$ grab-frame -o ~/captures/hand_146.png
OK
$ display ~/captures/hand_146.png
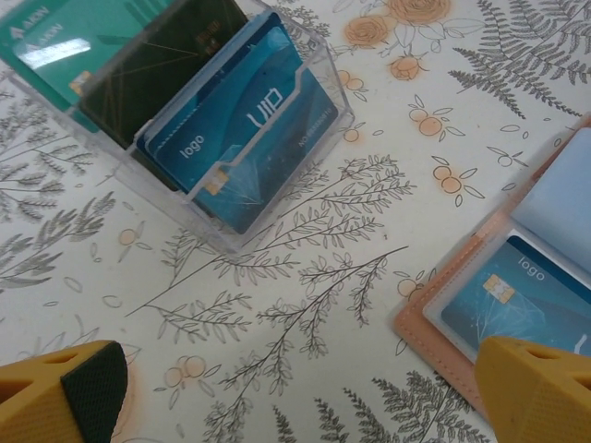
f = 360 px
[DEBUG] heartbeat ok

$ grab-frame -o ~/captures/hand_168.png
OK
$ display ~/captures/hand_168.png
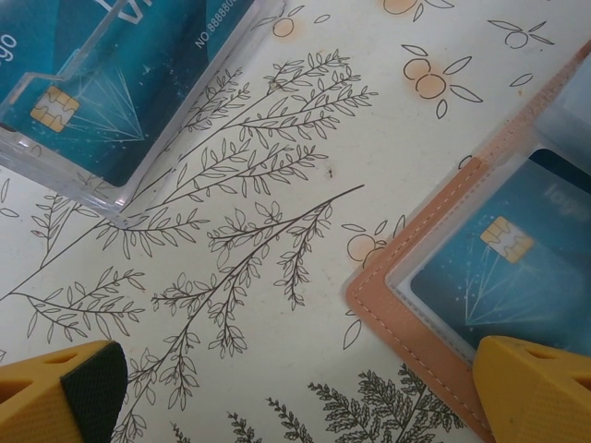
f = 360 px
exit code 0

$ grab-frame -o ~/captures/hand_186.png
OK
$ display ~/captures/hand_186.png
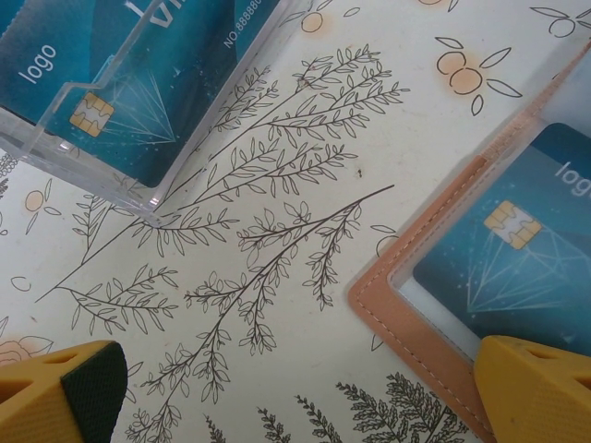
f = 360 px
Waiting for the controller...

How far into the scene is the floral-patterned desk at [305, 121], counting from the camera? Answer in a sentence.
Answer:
In camera coordinates, the floral-patterned desk at [305, 121] has a depth of 126mm.
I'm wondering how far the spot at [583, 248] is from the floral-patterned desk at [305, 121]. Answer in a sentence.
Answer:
The spot at [583, 248] lies at a distance from the floral-patterned desk at [305, 121] of about 88mm.
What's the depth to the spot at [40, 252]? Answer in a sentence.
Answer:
The spot at [40, 252] appears at a camera distance of 144mm.
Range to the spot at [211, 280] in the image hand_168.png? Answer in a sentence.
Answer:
The camera sees the spot at [211, 280] in the image hand_168.png at a depth of 117mm.
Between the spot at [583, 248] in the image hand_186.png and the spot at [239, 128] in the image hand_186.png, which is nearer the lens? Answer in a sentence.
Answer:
In the comparison between the spot at [239, 128] in the image hand_186.png and the spot at [583, 248] in the image hand_186.png, the closer to the camera is the spot at [583, 248] in the image hand_186.png.
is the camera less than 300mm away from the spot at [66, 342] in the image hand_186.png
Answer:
yes
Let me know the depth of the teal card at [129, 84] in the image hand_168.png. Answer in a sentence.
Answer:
The estimated depth of the teal card at [129, 84] in the image hand_168.png from the camera is 114mm.
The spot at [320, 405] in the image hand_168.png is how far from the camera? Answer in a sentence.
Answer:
The spot at [320, 405] in the image hand_168.png has a depth from the camera of 103mm.
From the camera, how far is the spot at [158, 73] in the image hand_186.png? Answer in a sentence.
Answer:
In camera coordinates, the spot at [158, 73] in the image hand_186.png has a depth of 115mm.
